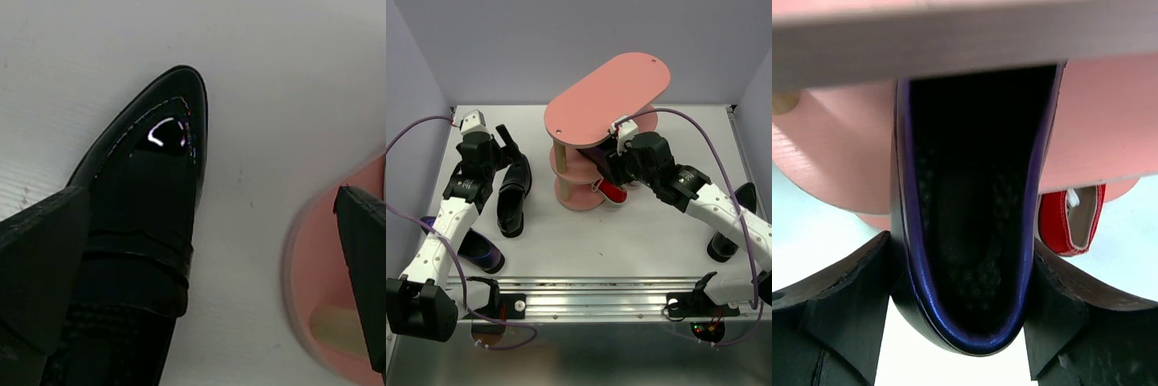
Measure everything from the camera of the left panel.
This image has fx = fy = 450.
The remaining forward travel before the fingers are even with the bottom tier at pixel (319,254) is 83 millimeters.
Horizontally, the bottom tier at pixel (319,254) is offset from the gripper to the right.
